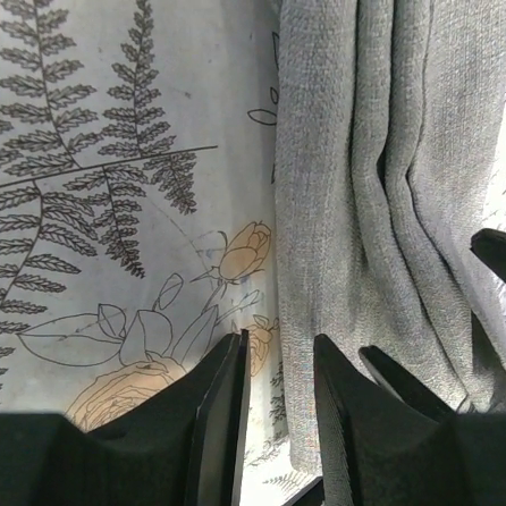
<question>Which direction and how far sideways to align the fingertips with the plain grey woven cloth napkin located at (x=394, y=67), in centimetres?</question>
<answer>Right 3 centimetres.</answer>
<question>How far forward along the approach axis does the plain grey woven cloth napkin located at (x=394, y=67) sit relative to the gripper's fingertips, in centimetres?</question>
<answer>4 centimetres.</answer>
